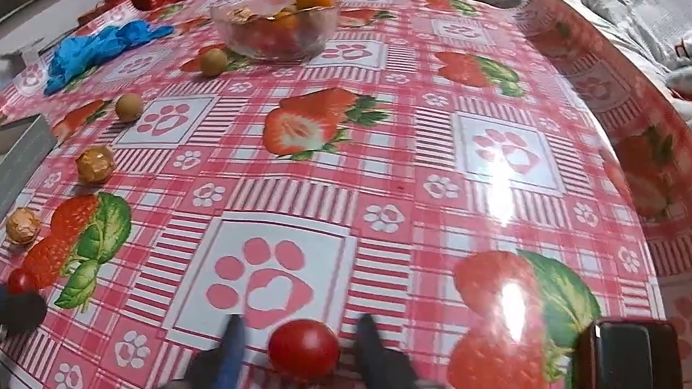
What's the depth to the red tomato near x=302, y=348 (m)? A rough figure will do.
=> Looks like 0.11 m.
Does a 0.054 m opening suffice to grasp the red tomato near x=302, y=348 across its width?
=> yes
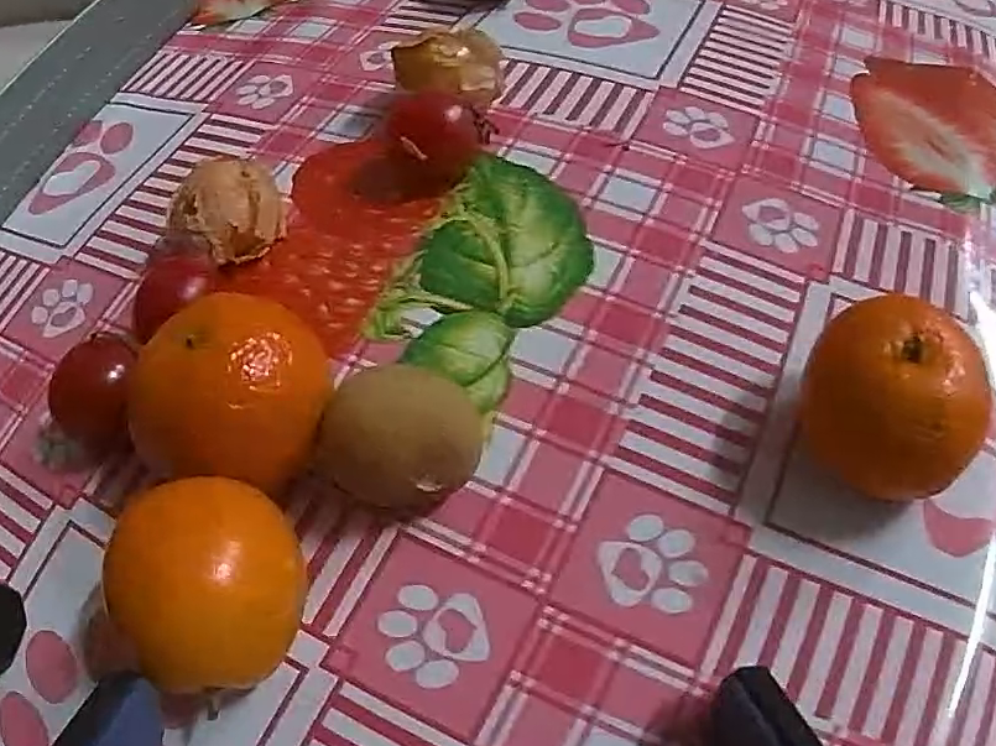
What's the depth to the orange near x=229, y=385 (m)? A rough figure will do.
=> Looks like 0.12 m.
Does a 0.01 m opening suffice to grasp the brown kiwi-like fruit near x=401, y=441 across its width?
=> no
